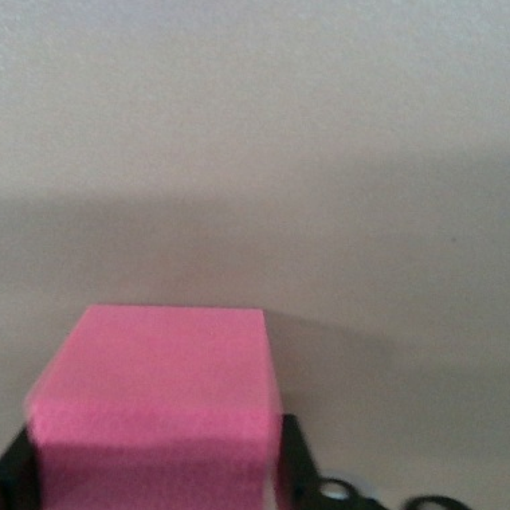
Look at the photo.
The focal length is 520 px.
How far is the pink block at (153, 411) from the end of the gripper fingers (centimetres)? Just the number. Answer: 5
